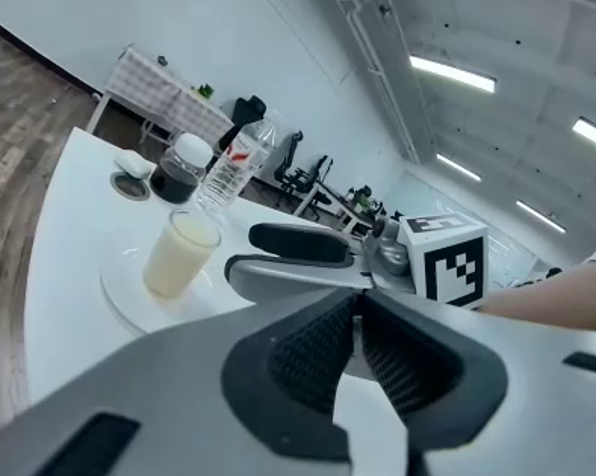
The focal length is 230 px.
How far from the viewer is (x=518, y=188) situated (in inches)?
148.10

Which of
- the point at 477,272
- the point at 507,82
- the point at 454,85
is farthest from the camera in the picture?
the point at 454,85

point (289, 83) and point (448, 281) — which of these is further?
point (289, 83)

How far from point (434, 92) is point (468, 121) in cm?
95.4

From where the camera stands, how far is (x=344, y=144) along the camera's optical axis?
4128 mm

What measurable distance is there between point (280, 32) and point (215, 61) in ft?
3.035

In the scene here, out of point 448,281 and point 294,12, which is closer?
point 448,281

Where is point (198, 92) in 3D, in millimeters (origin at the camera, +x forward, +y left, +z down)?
(1877, 1008, -1292)

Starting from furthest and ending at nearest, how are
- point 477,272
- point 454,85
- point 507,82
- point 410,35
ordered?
point 454,85 → point 410,35 → point 507,82 → point 477,272

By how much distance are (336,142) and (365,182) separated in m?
1.491

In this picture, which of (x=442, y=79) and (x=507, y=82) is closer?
(x=507, y=82)

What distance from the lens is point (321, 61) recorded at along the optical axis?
9.043ft

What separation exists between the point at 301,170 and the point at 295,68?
1.701 metres

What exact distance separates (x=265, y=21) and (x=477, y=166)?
212.05 inches

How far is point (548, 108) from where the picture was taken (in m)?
1.551

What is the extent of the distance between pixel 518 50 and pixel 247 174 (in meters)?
3.390

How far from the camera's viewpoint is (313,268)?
155 millimetres

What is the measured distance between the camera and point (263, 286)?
0.148m

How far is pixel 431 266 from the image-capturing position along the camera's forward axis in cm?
13.3

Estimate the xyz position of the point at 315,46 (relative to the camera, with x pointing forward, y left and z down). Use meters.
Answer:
(2.540, -0.103, -2.700)

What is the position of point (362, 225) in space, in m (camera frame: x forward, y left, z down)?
(3.411, -0.971, -0.167)

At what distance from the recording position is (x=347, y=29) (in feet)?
8.232

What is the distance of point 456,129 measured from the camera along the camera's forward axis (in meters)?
3.907
